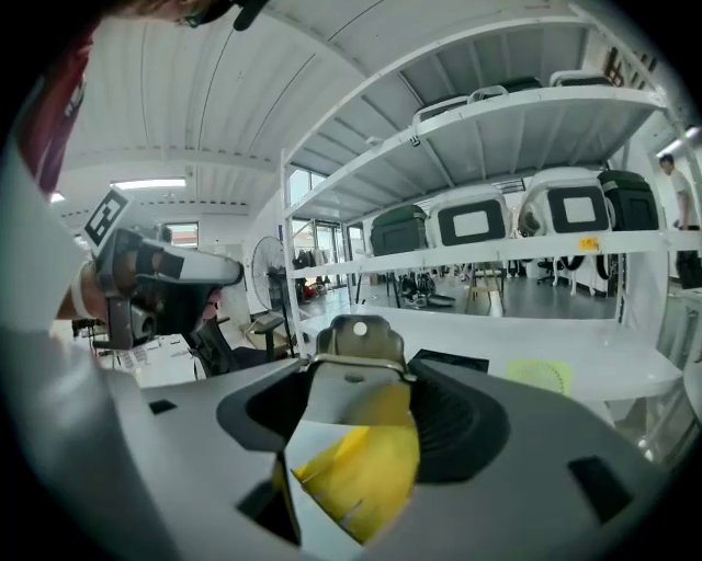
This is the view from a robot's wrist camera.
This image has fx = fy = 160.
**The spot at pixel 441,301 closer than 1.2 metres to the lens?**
no

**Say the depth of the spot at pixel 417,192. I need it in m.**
It's roughly 0.948 metres from the lens.

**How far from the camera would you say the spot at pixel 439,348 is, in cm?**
Maybe 60.4 centimetres.

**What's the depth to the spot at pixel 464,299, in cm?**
About 249.4 centimetres from the camera.

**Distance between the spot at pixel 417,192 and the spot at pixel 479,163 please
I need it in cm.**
Estimated: 42.2 centimetres.

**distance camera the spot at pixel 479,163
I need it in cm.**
Somewhere near 57.1 centimetres.

